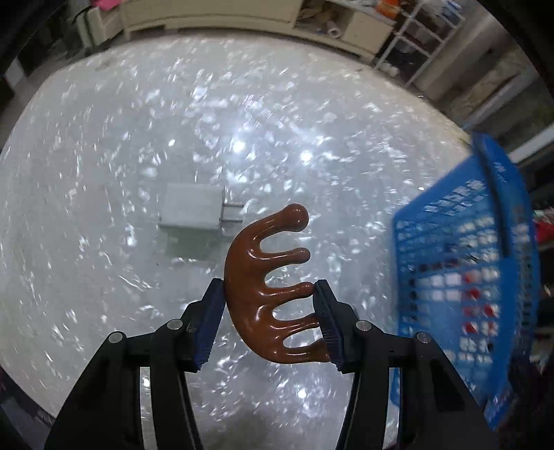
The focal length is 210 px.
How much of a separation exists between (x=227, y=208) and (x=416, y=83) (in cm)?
194.0

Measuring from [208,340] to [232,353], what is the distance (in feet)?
0.298

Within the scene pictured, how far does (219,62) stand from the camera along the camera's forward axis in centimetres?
22.4

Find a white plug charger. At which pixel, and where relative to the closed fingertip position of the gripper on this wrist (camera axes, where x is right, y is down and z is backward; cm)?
(192, 208), offset (-5.9, -5.1, -1.7)

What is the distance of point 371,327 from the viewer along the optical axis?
72 mm

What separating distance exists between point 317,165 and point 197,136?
0.415 ft

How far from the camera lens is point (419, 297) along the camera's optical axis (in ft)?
0.521

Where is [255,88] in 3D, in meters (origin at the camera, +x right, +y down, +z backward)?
(-0.022, -0.176, -0.221)

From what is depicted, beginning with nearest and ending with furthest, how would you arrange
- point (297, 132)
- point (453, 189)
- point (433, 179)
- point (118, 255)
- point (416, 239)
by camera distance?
1. point (453, 189)
2. point (118, 255)
3. point (416, 239)
4. point (297, 132)
5. point (433, 179)

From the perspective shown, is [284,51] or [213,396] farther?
[284,51]

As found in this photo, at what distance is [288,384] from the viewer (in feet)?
0.495

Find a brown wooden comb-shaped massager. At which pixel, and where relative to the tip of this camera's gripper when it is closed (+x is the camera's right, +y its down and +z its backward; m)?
(249, 277), offset (-0.013, -0.008, 0.012)

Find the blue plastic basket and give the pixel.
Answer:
(485,242)

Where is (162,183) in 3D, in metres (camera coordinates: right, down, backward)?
(-0.101, -0.042, -0.172)

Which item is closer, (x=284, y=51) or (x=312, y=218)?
(x=312, y=218)

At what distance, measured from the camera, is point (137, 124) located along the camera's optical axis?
18.0 cm

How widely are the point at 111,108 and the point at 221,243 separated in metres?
0.233

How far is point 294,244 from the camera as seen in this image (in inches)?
7.21

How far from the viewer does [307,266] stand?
0.592 ft

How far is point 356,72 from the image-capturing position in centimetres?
27.8
